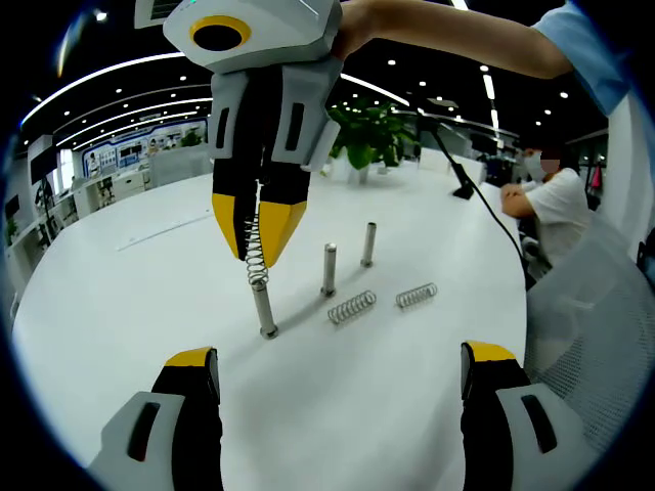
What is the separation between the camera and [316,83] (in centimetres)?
8.8

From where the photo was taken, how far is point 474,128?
159.27 inches

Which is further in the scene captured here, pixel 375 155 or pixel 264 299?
pixel 375 155

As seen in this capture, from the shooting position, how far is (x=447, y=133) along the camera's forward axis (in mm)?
4446

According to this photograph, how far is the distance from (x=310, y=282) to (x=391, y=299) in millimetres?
95

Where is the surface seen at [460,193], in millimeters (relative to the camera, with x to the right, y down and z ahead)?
(485, -216, 740)

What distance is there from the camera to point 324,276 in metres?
0.226

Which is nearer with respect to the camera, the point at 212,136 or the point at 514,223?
the point at 212,136

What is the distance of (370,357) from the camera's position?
0.168 m

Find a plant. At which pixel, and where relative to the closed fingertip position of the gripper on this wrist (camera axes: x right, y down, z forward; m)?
(374, 134), offset (0.108, -0.400, 0.465)

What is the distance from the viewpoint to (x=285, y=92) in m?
0.092

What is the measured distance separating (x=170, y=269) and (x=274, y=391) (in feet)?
0.773

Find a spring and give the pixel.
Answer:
(254, 259)

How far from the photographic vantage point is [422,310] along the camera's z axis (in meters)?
0.220

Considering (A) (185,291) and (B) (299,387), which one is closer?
(B) (299,387)

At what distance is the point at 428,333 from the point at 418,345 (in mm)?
20

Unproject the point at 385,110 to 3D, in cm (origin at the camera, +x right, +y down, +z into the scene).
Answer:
(15.0, -42.6, 56.4)

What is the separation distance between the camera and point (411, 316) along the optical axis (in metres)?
0.212

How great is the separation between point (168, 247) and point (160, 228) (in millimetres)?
110
